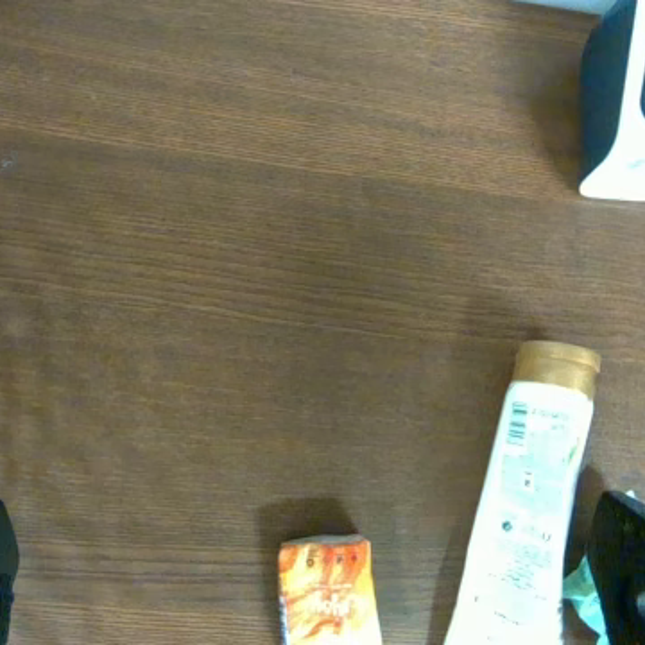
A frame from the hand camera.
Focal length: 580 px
(1) Please say if the orange packet is on the left or right of the tool.
Solution: Right.
(2) How much higher or lower than the tool line is the orange packet, as seen by the wrist camera?
Solution: 22.0 centimetres down.
